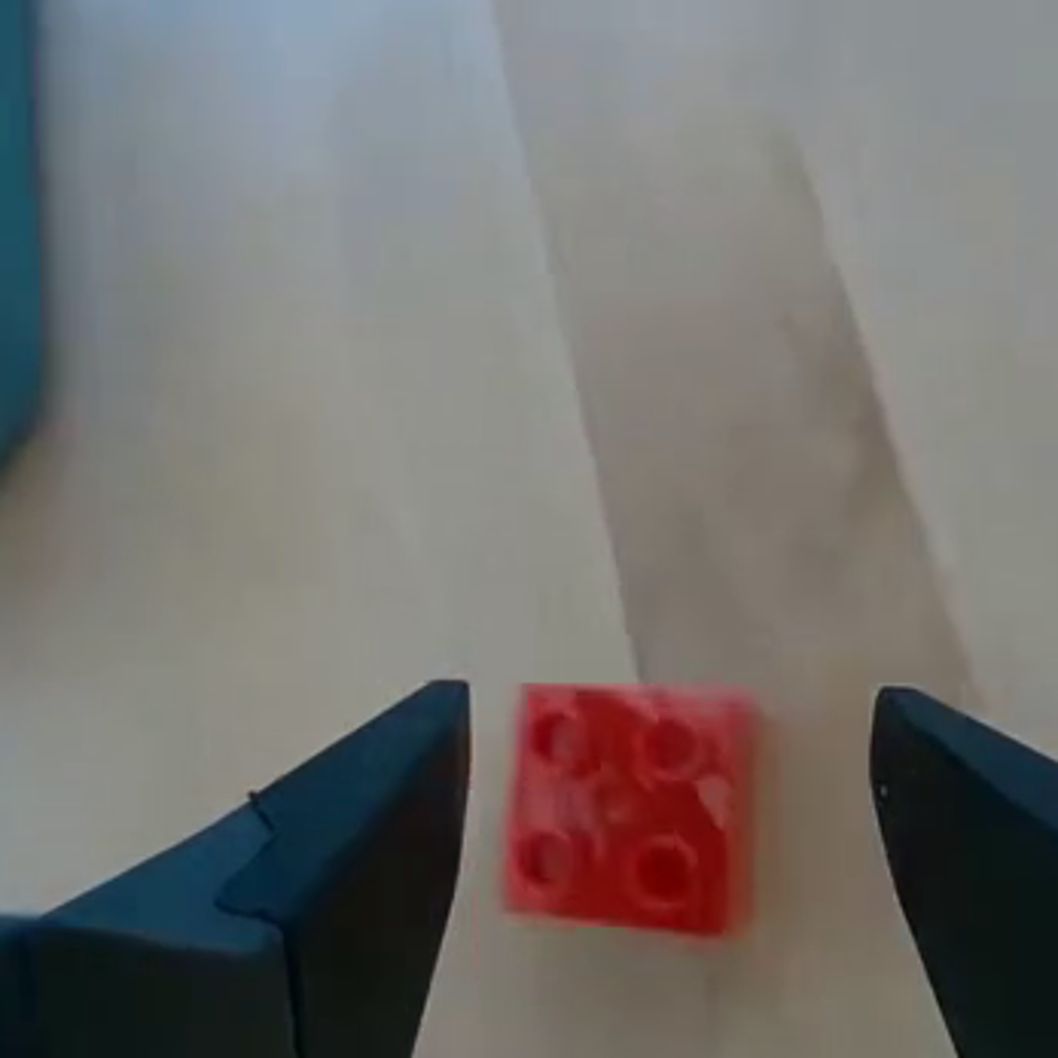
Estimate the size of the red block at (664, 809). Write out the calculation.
Physical size: about 3.5 cm
Edges: (511, 804), (749, 813)
Size in pixels = sqrt((749 - 511)^2 + (813 - 804)^2) = 238 px
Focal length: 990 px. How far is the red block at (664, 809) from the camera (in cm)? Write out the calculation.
Distance = focal length * physical size / size in pixels = 990 * 3.5 / 238 = 14.6 cm
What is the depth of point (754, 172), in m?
0.182
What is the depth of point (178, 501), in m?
0.207
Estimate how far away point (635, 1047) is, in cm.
14.9
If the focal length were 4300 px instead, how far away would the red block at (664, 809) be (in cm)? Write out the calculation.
Distance = focal length * physical size / size in pixels = 4300 * 3.5 / 238 = 63.2 cm
